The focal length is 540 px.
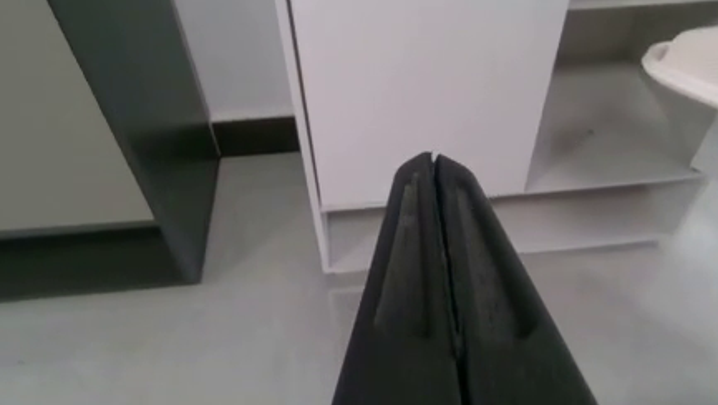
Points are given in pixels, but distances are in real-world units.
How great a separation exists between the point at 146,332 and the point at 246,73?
1.276 feet

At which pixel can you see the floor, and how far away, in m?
(110, 389), 0.661 m

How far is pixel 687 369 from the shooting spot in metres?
0.64

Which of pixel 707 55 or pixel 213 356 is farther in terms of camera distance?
pixel 213 356

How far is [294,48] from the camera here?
0.49 metres

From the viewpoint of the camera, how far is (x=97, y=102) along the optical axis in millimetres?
518

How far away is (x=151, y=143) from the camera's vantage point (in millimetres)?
627

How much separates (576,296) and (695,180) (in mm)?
213

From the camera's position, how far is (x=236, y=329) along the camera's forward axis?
0.70 metres

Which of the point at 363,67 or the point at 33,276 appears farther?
the point at 33,276

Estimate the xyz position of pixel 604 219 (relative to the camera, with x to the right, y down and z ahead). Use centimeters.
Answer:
(34.9, 2.5, 74.8)

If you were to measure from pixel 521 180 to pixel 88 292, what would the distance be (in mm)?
580

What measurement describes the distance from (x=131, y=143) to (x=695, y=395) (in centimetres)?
69.9

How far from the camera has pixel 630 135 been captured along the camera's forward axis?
2.293 ft

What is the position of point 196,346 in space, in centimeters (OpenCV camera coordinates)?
(-20.1, 17.9, 69.0)

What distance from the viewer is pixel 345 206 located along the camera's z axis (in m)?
0.64

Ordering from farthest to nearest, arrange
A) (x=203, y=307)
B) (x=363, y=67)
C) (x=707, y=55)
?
(x=203, y=307) > (x=363, y=67) > (x=707, y=55)

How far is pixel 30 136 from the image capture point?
54.2 centimetres
